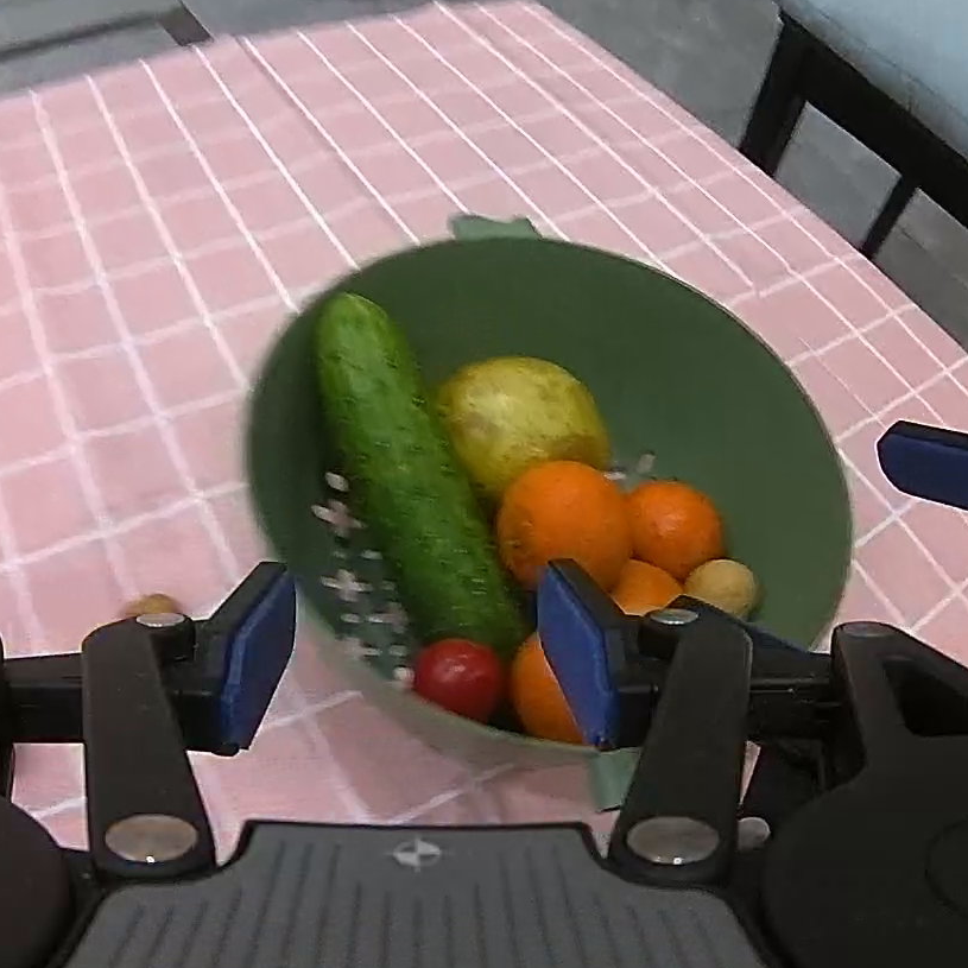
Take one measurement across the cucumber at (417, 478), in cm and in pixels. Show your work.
Actual span ≈ 3.7 cm
Edges: (353, 508), (458, 461)
Span in pixels = sqrt((458 - 353)^2 + (508 - 461)^2) = 115 px
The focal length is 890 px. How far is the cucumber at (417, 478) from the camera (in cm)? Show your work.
Depth = focal length * actual span / span in pixels = 890 * 3.7 / 115 = 28.6 cm
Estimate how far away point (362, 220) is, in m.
0.45
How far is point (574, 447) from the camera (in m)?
0.30
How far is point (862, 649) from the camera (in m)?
0.09
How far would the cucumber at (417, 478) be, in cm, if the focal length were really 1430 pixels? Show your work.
Depth = focal length * actual span / span in pixels = 1430 * 3.7 / 115 = 46.0 cm
